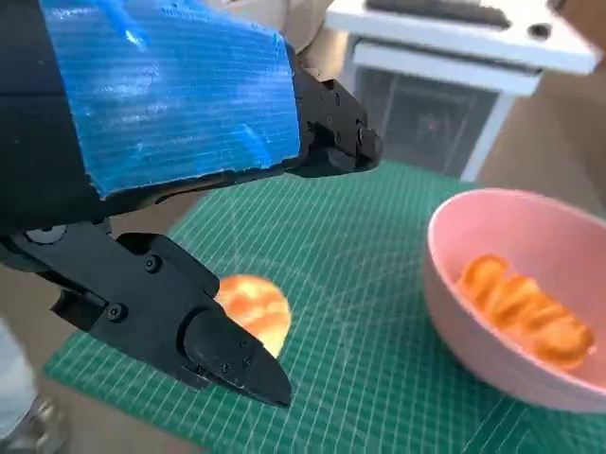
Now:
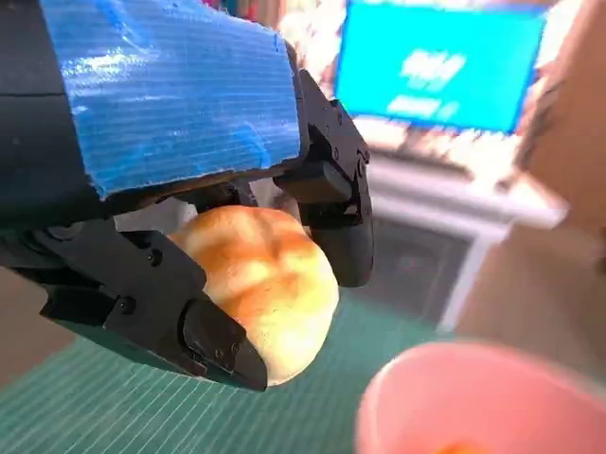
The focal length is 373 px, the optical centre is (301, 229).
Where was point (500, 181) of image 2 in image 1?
[534, 26]
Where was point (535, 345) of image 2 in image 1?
[549, 194]
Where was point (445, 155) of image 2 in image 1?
out of view
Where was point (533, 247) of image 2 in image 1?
[562, 95]
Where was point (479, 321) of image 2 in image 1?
[497, 175]
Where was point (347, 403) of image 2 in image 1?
[398, 238]
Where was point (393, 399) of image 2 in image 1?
[441, 227]
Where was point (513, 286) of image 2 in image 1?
[535, 138]
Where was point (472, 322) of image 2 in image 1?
[490, 176]
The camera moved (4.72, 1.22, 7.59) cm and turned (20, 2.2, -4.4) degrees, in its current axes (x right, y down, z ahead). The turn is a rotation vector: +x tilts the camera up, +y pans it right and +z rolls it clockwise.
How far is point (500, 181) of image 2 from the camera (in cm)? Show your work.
Match in image 1: (534, 26)
Lens distortion: small
Without the rotation = (534, 26) rotated by (-20, -2.2, 4.4) degrees = (500, 190)
Parallax in y = 190 - 181 = 9 px, too small to triangulate
Depth ≈ 107.0 cm
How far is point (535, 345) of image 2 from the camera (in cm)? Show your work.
Match in image 1: (549, 194)
Lens distortion: small
Without the rotation = (549, 194) rotated by (-20, -2.2, 4.4) degrees = (534, 345)
Parallax in x = 534 - 535 = -1 px, too small to triangulate
Depth ≈ 168.8 cm
